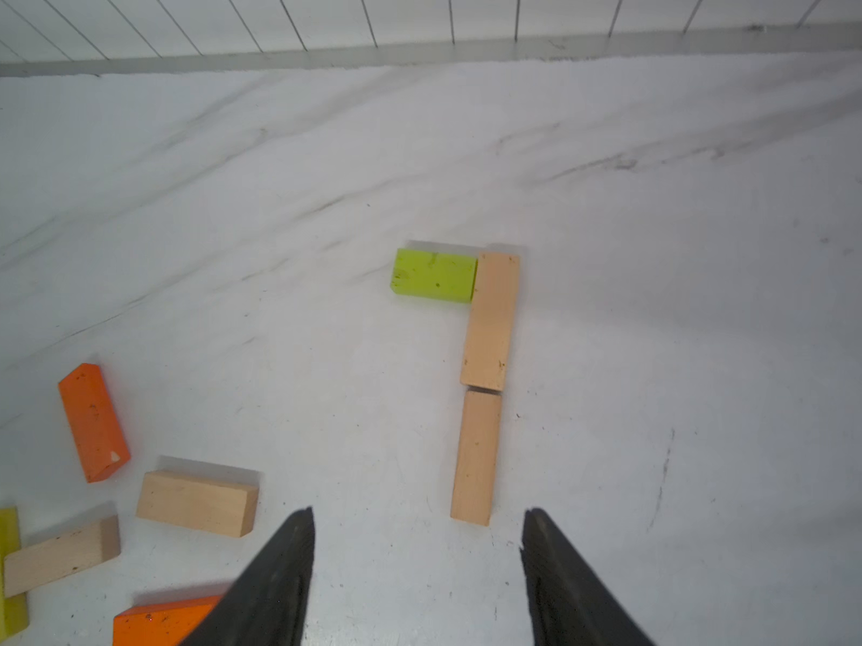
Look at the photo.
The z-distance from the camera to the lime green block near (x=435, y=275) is 10.1 inches.
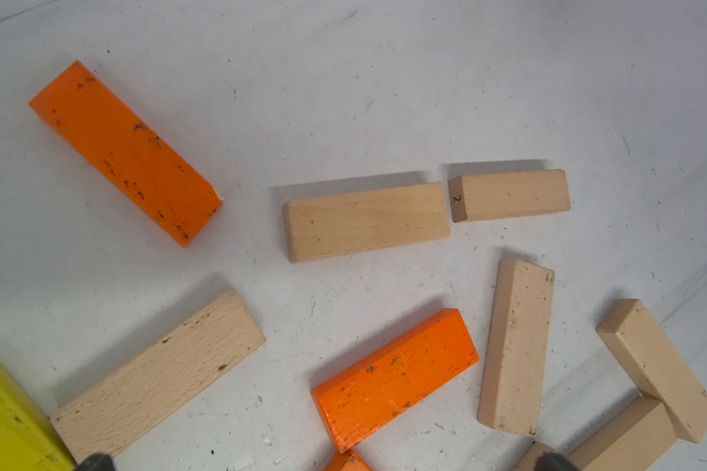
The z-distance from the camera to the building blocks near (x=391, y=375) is 8.6 inches.
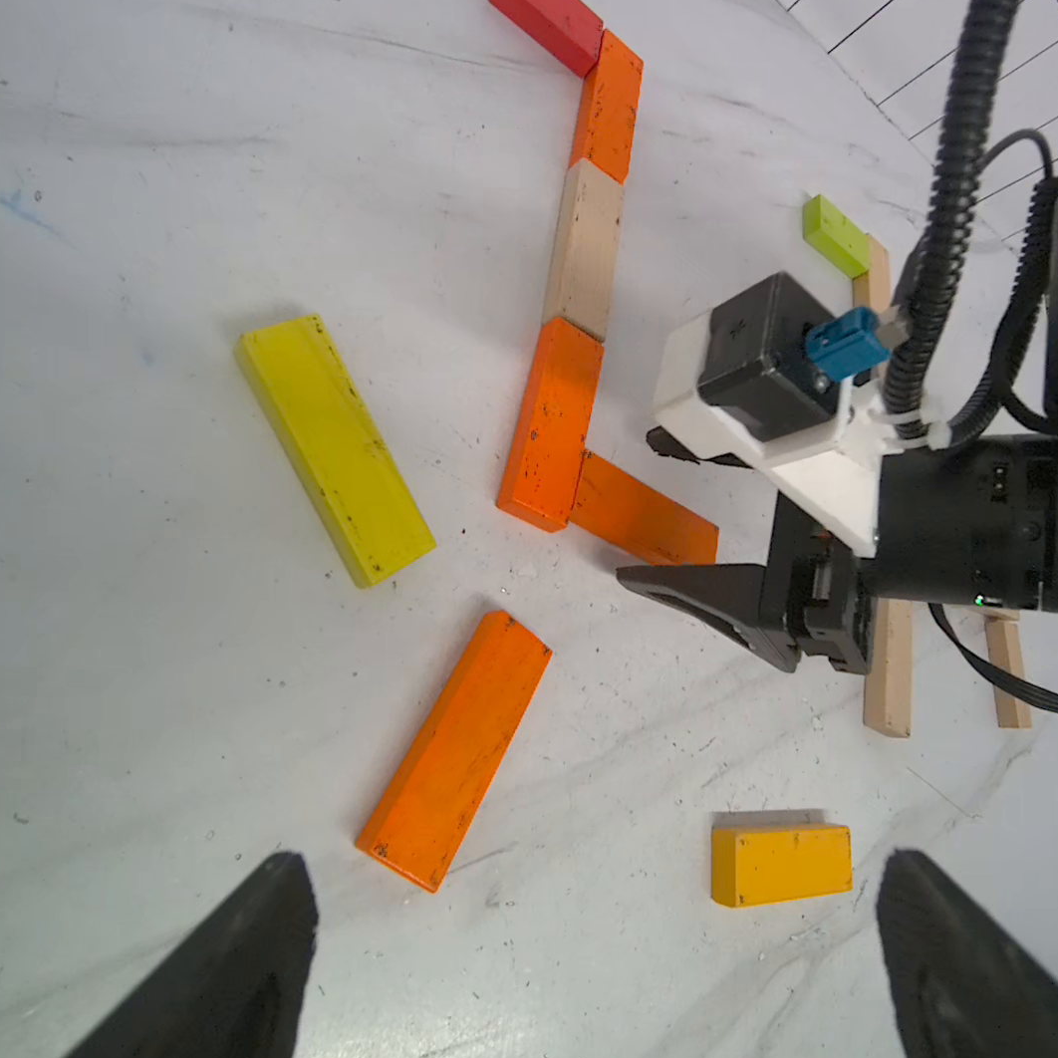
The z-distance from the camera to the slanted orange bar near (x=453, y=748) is 9.2 inches.
